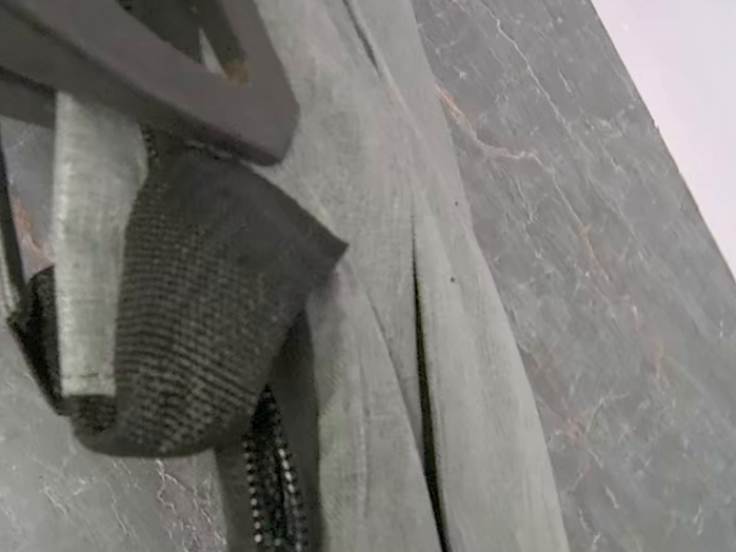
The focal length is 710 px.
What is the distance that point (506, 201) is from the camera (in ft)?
1.515

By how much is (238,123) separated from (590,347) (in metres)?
0.366

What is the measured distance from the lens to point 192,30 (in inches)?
4.84

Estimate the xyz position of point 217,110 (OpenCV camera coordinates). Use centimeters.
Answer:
(-2.6, -2.5, 11.8)

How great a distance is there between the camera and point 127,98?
0.108m

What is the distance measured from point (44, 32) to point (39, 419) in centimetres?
21.7

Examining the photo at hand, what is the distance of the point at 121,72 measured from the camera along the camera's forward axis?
0.341 ft

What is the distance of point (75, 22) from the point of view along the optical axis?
98 mm

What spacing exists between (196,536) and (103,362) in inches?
8.03

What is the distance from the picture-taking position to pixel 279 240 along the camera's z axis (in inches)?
4.72

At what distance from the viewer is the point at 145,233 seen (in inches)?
4.36

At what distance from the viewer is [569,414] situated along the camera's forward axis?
0.421 meters

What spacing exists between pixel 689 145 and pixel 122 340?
538 millimetres

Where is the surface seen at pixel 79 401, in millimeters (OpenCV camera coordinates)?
(-47, 19, 107)

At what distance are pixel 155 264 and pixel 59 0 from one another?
37 millimetres

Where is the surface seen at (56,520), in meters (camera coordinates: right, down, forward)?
(-0.125, 0.091, 0.260)

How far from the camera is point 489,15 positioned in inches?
20.54
